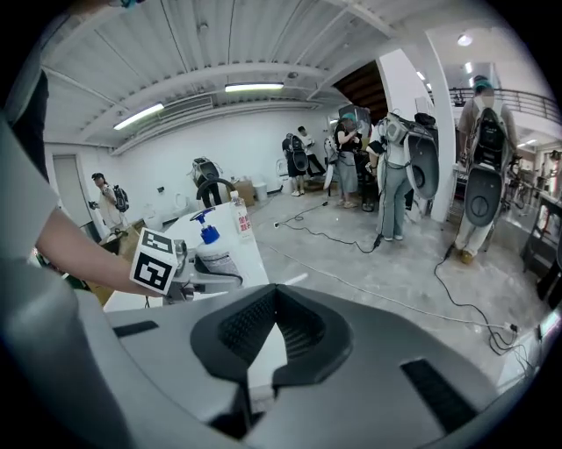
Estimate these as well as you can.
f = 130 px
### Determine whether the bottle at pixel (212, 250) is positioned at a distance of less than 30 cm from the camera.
yes

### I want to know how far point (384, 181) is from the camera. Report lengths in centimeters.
106.9 cm

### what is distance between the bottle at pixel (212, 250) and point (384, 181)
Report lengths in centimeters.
147.8 cm

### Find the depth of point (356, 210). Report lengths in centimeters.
197.1 cm

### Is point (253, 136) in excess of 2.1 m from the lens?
yes

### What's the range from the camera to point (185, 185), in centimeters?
316.1 cm

